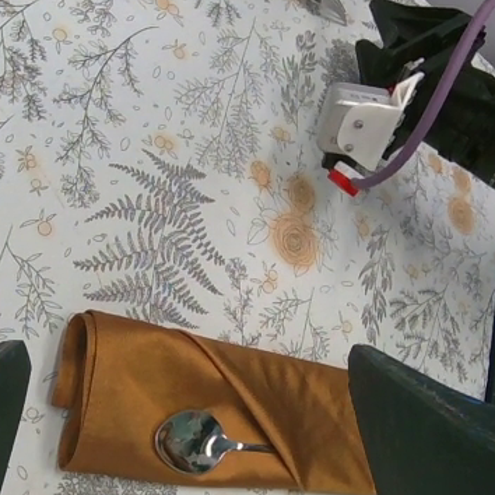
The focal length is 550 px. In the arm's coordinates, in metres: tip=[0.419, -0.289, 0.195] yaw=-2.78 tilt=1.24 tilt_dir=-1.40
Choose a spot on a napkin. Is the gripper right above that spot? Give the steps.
Napkin: at (129, 374)
Spot straight below the gripper: (34, 409)
Offset right in the image ≈ 0.042 m
Offset up in the image ≈ 0.020 m
Image right, in the arm's axes = (cos(yaw), sin(yaw)) = (cos(-2.78), sin(-2.78)) = (-0.935, -0.354)
Image up, in the arm's axes = (-sin(yaw), cos(yaw)) = (0.354, -0.935)
Move = offset right × image right + offset up × image up = 0.042 × (-0.935, -0.354) + 0.020 × (0.354, -0.935) = (-0.032, -0.034) m
Target = tip + move = (0.419, -0.289) + (-0.032, -0.034) = (0.387, -0.323) m
Distance to move = √((-0.032)² + (-0.034)²) = 0.047 m
Lined up (within 0.02 m)? 0.047 ≥ 0.02, so no
